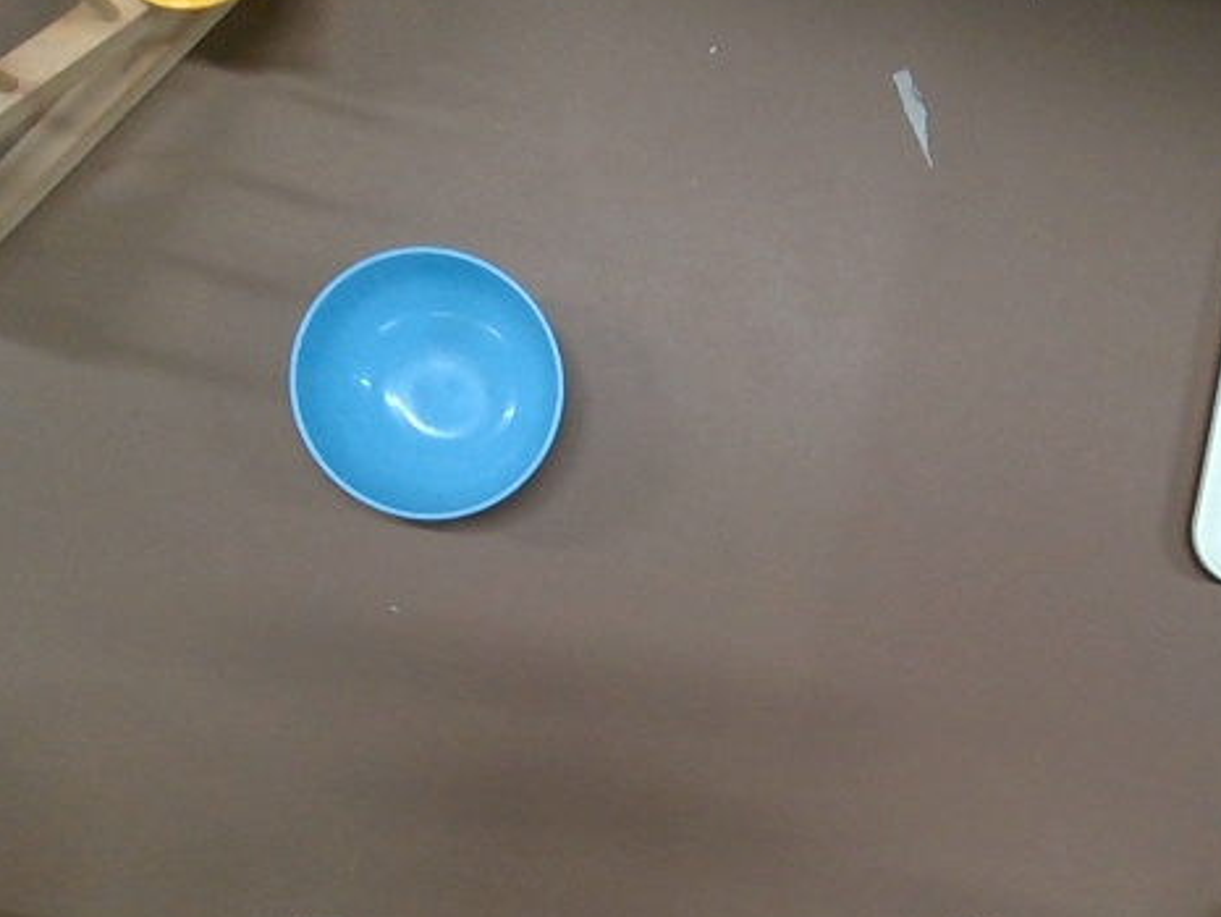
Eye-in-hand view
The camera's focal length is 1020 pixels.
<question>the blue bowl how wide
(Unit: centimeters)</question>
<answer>about 13.5 cm</answer>
